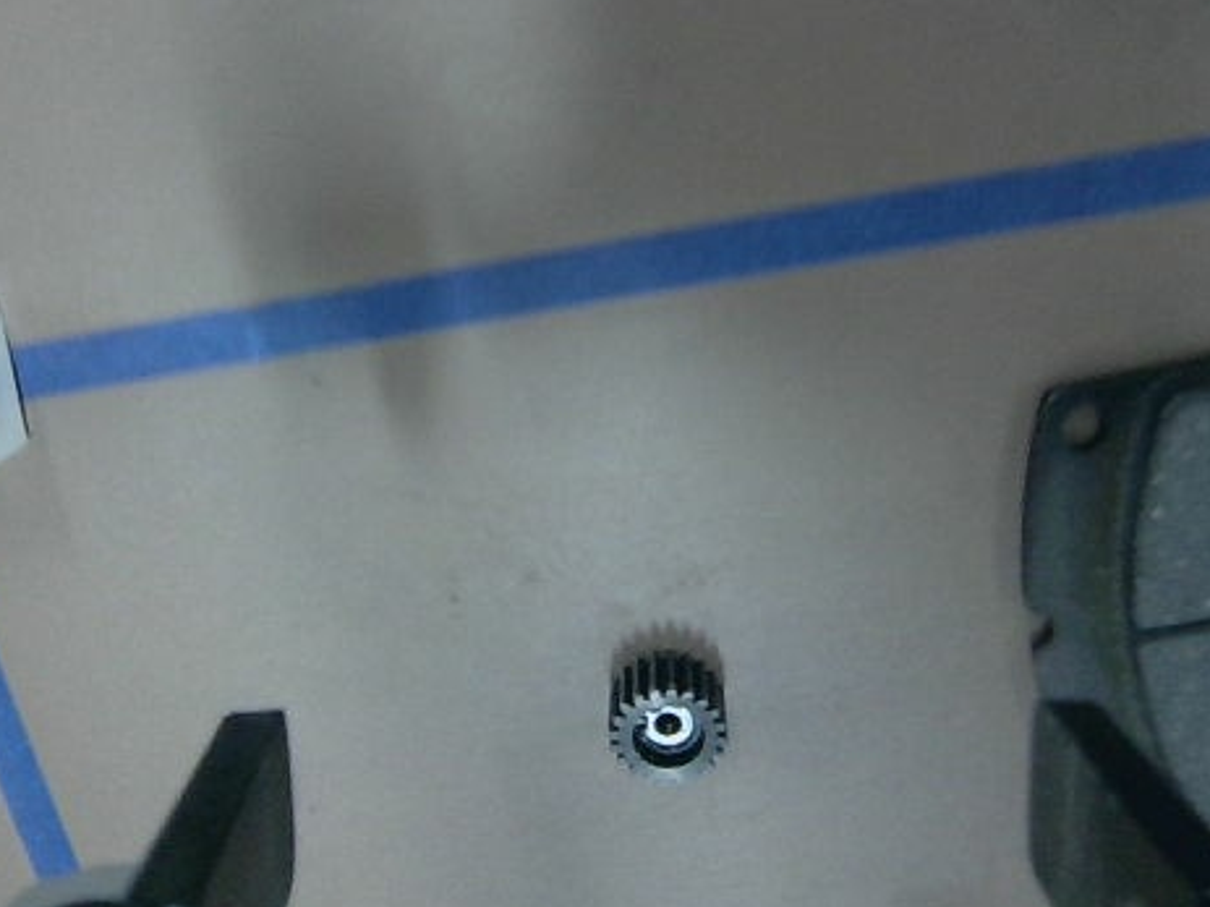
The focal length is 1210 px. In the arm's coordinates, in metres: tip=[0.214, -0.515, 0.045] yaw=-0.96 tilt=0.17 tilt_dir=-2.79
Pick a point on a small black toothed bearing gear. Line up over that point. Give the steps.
Small black toothed bearing gear: pixel (665, 691)
Spot straight below the gripper: (643, 527)
Gap right in the picture ≈ 0.003 m
Gap up in the picture ≈ -0.029 m
Picture right, in the arm's axes = (cos(yaw), sin(yaw)) = (cos(-0.96), sin(-0.96)) = (0.574, -0.819)
Picture up, in the arm's axes = (-sin(yaw), cos(yaw)) = (0.819, 0.574)
Move = gap right × picture right + gap up × picture up = 0.003 × (0.574, -0.819) + (-0.029) × (0.819, 0.574) = (-0.022, -0.019) m
New position = tip + move = (0.214, -0.515) + (-0.022, -0.019) = (0.192, -0.534) m
Length of the move = √((-0.022)² + (-0.019)²) = 0.029 m
Lined up already (within 0.02 m)? 0.029 ≥ 0.02, so no
